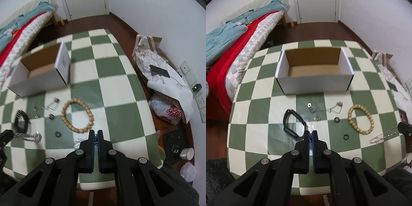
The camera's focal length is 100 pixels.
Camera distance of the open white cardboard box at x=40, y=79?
About 191mm from the camera.
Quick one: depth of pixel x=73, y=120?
Looks like 201mm.
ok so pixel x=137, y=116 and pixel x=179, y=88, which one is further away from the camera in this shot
Looks like pixel x=179, y=88.
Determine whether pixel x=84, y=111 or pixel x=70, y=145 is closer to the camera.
That would be pixel x=70, y=145.
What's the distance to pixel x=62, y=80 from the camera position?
Its depth is about 216mm.
